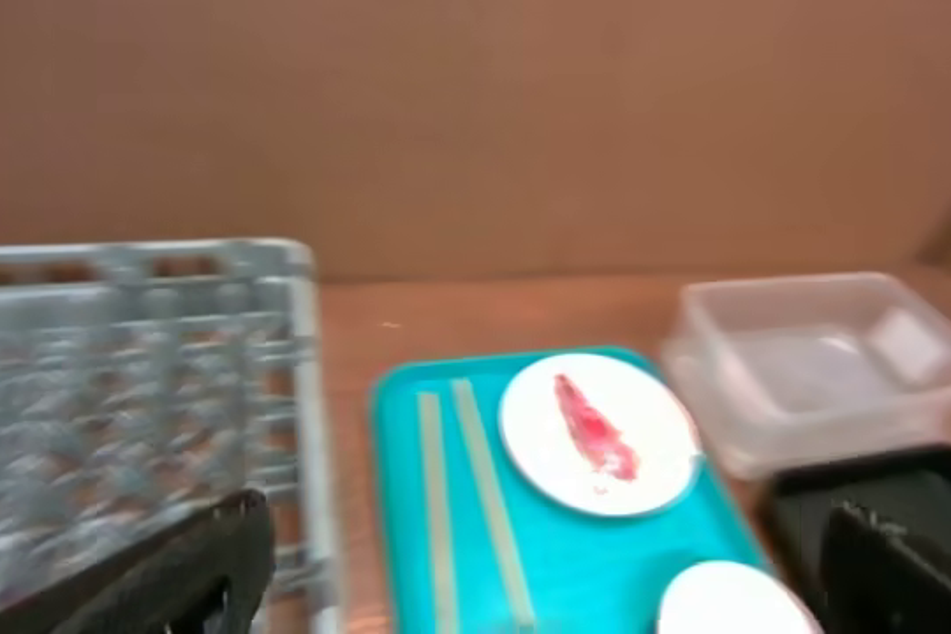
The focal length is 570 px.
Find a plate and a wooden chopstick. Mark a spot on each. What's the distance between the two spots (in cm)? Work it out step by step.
Plate: pixel (627, 395), depth ≈ 60.4 cm
Wooden chopstick: pixel (499, 522), depth ≈ 48.0 cm
Gap across the image ≈ 15.4 cm
Depth gap = 60.4 − 48.0 = 12.4 cm
Total distance = √(gap across the image² + depth gap²) = √(15.4² + 12.4²) = 19.8 cm
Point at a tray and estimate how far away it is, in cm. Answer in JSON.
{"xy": [601, 562], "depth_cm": 47.4}
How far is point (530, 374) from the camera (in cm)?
58.7
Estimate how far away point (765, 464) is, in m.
0.564
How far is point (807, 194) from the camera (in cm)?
79.3
